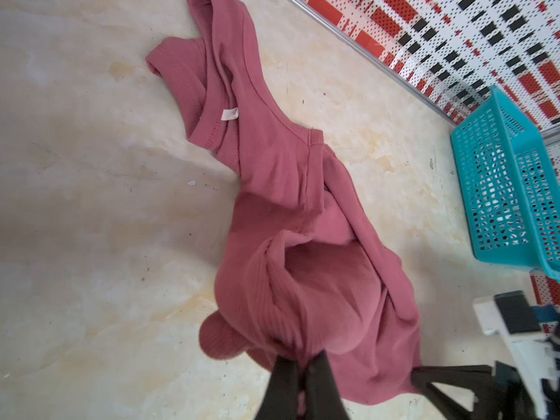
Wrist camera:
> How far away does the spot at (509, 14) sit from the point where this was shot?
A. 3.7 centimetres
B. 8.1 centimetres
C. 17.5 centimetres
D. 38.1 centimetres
D.
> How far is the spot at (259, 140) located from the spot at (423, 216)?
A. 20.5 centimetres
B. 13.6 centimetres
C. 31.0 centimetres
C.
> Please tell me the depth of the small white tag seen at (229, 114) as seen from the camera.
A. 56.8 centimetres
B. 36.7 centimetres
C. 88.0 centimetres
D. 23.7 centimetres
D.
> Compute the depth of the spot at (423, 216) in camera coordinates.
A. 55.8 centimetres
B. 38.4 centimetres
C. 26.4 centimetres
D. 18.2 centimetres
B.
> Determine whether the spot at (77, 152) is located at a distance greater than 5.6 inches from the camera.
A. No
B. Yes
B.
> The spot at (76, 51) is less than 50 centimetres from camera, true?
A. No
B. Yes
B.
